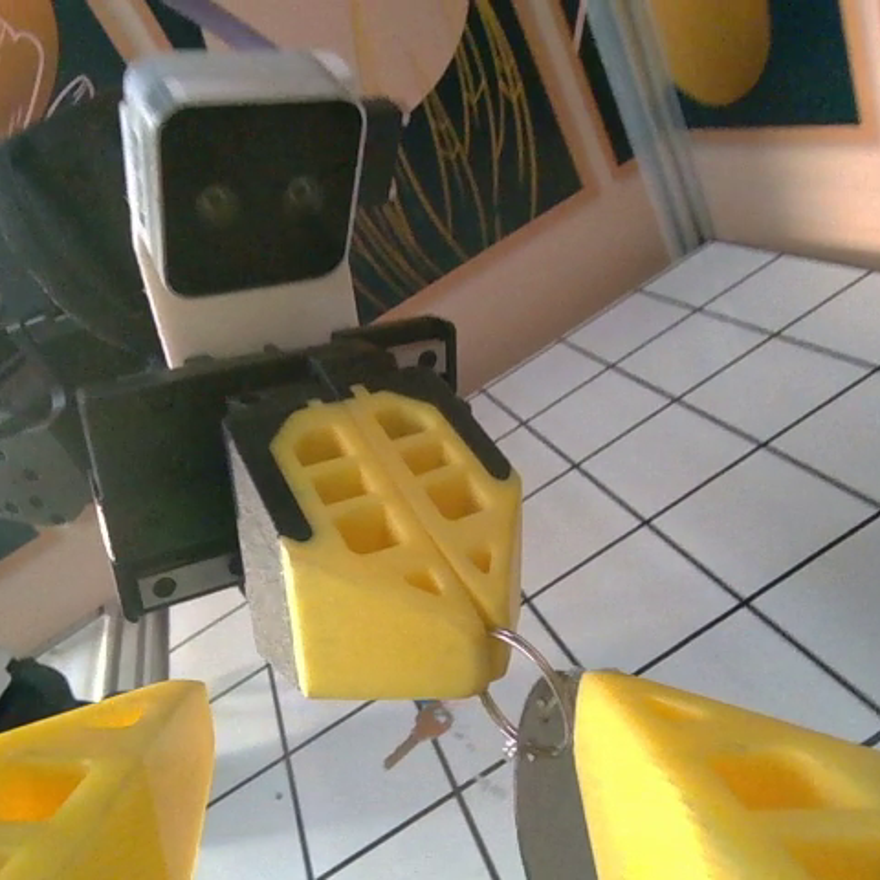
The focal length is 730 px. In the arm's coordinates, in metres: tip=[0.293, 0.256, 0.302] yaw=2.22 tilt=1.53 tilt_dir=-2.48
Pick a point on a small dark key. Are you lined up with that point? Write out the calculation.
Small dark key: pixel (420, 734)
Spot straight below the gripper: below the picture
Gap right in the picture ~ -0.119 m
Gap up in the picture ~ 0.252 m
Picture right, in the arm's axes = (cos(yaw), sin(yaw)) = (cos(2.22), sin(2.22)) = (-0.605, 0.797)
Picture up, in the arm's axes = (-sin(yaw), cos(yaw)) = (-0.797, -0.605)
Move = gap right * picture right + gap up * picture up = -0.119 * (-0.605, 0.797) + 0.252 * (-0.797, -0.605) = (-0.129, -0.247) m
Goal = tip + move = (0.293, 0.256) + (-0.129, -0.247) = (0.164, 0.009) m
Length of the move = sqrt((-0.129)**2 + (-0.247)**2) = 0.279 m
Lined up (within 0.02 m)? 0.279 >= 0.02, so no
